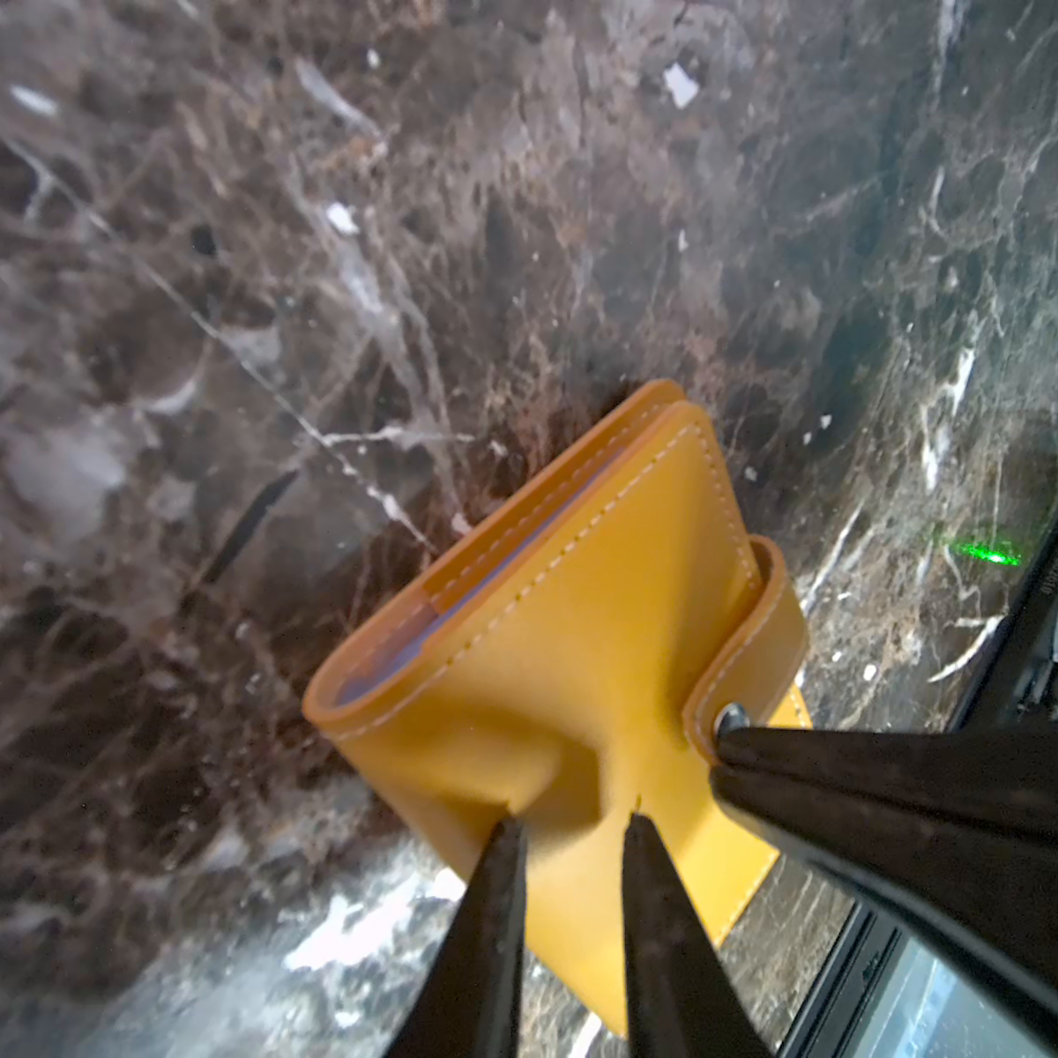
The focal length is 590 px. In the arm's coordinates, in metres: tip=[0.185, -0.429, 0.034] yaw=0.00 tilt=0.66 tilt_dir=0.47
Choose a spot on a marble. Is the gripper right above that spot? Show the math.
Marble: pixel (196, 284)
Going straight down, the gripper lands at: (556, 845)
Offset right in the picture ≈ -0.041 m
Offset up in the picture ≈ 0.079 m
Picture right, in the arm's axes = (cos(yaw), sin(yaw)) = (cos(0.00), sin(0.00)) = (1.000, 0.000)
Picture up, in the arm's axes = (-sin(yaw), cos(yaw)) = (0.000, 1.000)
Move = offset right × picture right + offset up × picture up = -0.041 × (1.000, 0.000) + 0.079 × (0.000, 1.000) = (-0.041, 0.079) m
Goal = tip + move = (0.185, -0.429) + (-0.041, 0.079) = (0.144, -0.350) m
Distance to move = √((-0.041)² + 0.079²) = 0.089 m
Lined up (within 0.02 m)? 0.089 ≥ 0.02, so no
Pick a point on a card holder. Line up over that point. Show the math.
Card holder: pixel (531, 689)
Going straight down, the gripper lands at: (556, 845)
Offset right in the picture ≈ -0.006 m
Offset up in the picture ≈ 0.027 m
Picture right, in the arm's axes = (cos(yaw), sin(yaw)) = (cos(0.00), sin(0.00)) = (1.000, 0.000)
Picture up, in the arm's axes = (-sin(yaw), cos(yaw)) = (0.000, 1.000)
Move = offset right × picture right + offset up × picture up = -0.006 × (1.000, 0.000) + 0.027 × (0.000, 1.000) = (-0.006, 0.027) m
Goal = tip + move = (0.185, -0.429) + (-0.006, 0.027) = (0.179, -0.402) m
Distance to move = √((-0.006)² + 0.027²) = 0.028 m
Lined up before the move (within 0.02 m)? 0.028 ≥ 0.02, so no
